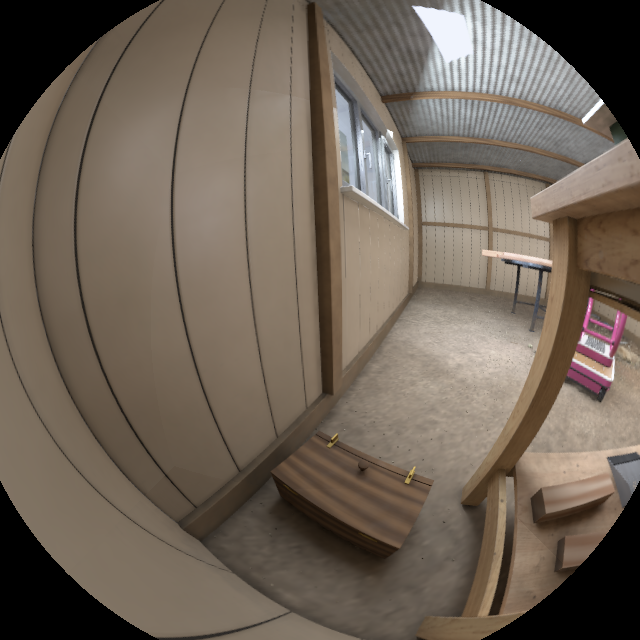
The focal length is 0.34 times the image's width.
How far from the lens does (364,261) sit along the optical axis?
3.944 ft

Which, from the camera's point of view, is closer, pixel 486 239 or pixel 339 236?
pixel 339 236

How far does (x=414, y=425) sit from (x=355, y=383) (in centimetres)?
44.0

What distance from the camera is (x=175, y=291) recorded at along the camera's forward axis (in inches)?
13.69

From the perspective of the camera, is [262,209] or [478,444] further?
[478,444]

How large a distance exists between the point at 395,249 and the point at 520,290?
3499 mm

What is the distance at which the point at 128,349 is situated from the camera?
272 mm

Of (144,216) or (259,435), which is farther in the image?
(259,435)

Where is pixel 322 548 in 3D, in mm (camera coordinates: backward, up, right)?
(-362, -644, 7)

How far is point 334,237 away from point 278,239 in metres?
0.241

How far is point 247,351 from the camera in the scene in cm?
53.6

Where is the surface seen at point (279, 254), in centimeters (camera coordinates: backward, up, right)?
(-59.3, 18.8, -11.6)

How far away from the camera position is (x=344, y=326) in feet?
3.476

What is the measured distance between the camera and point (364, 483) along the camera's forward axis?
0.446 metres

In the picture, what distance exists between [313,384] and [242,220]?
2.188 feet

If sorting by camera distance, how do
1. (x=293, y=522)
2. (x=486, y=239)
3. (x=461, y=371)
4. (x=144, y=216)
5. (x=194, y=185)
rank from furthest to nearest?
(x=486, y=239) > (x=461, y=371) > (x=293, y=522) > (x=194, y=185) > (x=144, y=216)

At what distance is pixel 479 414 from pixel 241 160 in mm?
1370

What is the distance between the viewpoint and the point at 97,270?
20.6cm

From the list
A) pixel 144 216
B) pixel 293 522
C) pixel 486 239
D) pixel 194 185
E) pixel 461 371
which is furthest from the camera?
pixel 486 239

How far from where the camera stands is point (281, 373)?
2.202ft

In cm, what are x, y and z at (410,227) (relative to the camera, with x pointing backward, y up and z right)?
(-267.1, 130.5, 127.7)

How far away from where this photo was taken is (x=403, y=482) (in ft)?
1.409

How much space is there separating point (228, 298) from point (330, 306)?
0.407 metres
